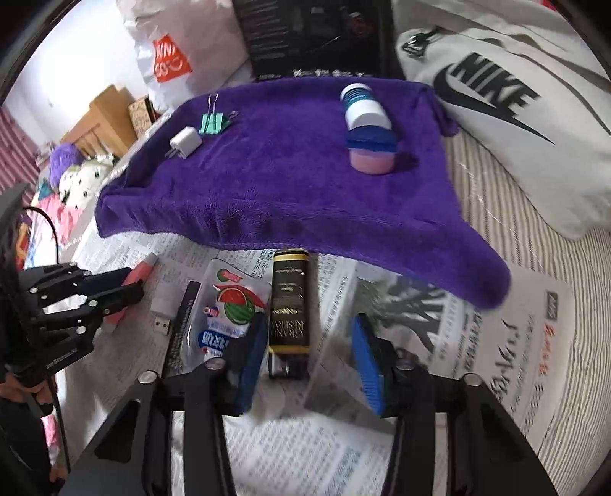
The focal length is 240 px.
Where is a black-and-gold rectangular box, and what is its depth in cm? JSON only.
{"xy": [289, 301], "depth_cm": 12.9}
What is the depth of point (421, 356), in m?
0.112
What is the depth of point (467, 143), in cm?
18.3
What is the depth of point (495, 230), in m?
0.138
